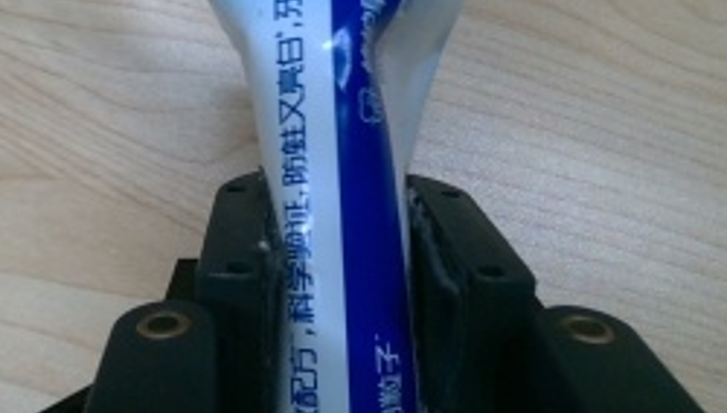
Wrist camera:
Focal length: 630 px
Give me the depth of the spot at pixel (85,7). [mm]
146 mm

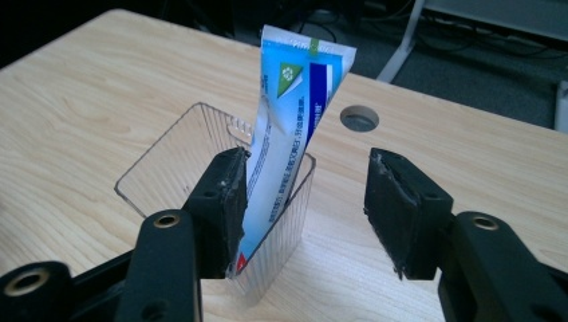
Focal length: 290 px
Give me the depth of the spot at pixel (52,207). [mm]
308 mm

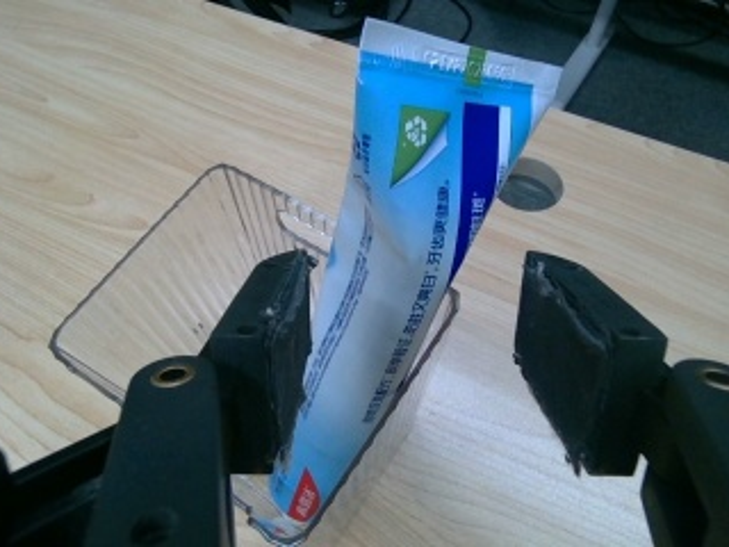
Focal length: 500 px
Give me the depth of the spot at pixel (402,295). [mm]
120 mm

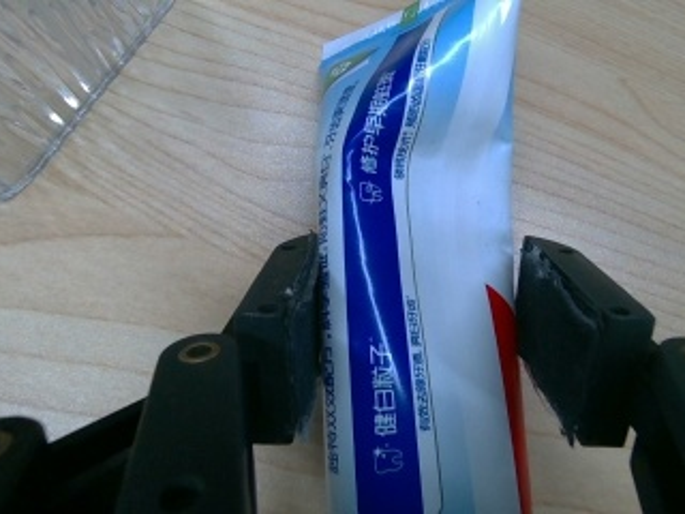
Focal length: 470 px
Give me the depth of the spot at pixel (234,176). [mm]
123 mm

